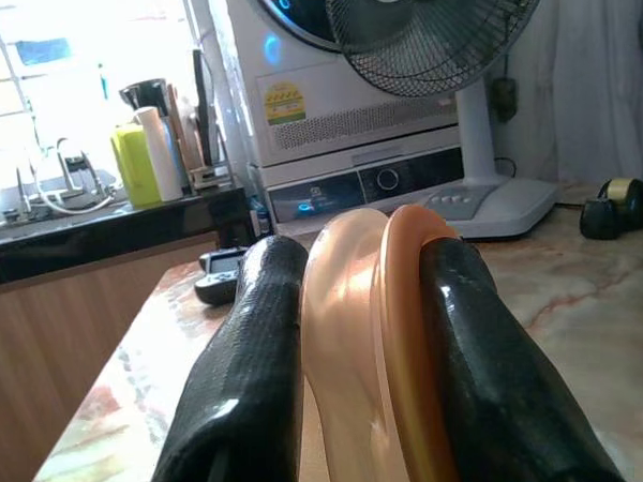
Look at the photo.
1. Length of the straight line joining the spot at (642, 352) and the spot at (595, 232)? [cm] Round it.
27 centimetres
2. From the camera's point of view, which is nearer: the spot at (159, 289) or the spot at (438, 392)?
The spot at (438, 392)
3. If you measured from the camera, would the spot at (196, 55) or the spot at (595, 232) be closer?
The spot at (595, 232)
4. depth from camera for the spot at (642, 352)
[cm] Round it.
32 centimetres
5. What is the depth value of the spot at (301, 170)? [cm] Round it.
102 centimetres
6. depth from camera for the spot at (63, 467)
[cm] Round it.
34 centimetres
